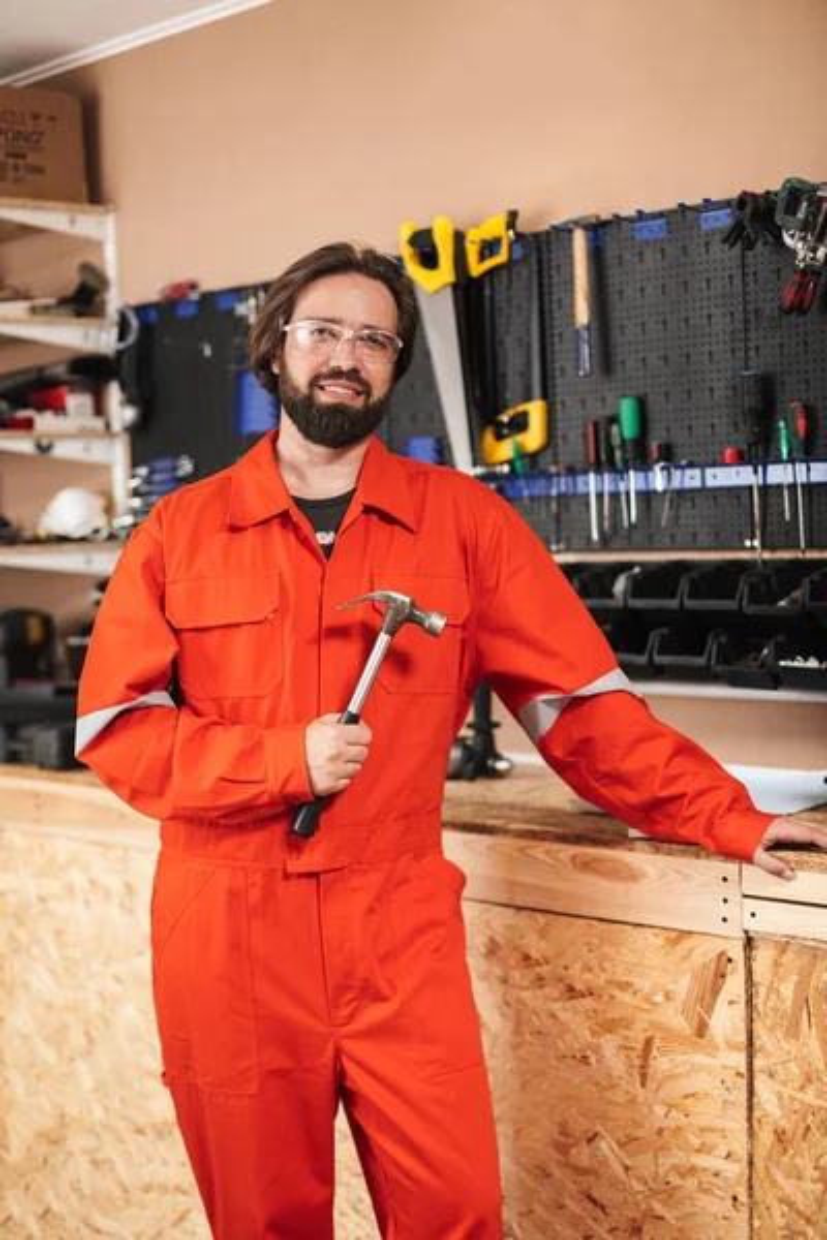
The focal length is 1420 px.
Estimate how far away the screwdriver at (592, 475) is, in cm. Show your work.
Edges: (590, 420), (593, 544)
Real size across the line of sight ~ 28.2 cm
Size in pixels = sqrt((593 - 590)**2 + (544 - 420)**2) = 124 px
Distance = focal length * real size / size in pixels = 1420 * 28.2 / 124 = 322.9 cm
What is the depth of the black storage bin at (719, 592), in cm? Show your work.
Edges: (683, 590), (743, 589)
Real size across the line of sight ~ 11.7 cm
Size in pixels = sqrt((743 - 683)**2 + (590 - 589)**2) = 60 px
Distance = focal length * real size / size in pixels = 1420 * 11.7 / 60 = 276.9 cm
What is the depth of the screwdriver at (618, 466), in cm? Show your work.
Edges: (612, 418), (628, 528)
Real size across the line of sight ~ 25.1 cm
Size in pixels = sqrt((628 - 612)**2 + (528 - 418)**2) = 111 px
Distance = focal length * real size / size in pixels = 1420 * 25.1 / 111 = 321.1 cm
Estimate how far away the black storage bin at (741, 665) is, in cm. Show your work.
Edges: (711, 661), (778, 661)
Real size across the line of sight ~ 12.7 cm
Size in pixels = 778 - 711 = 67 px
Distance = focal length * real size / size in pixels = 1420 * 12.7 / 67 = 269.2 cm
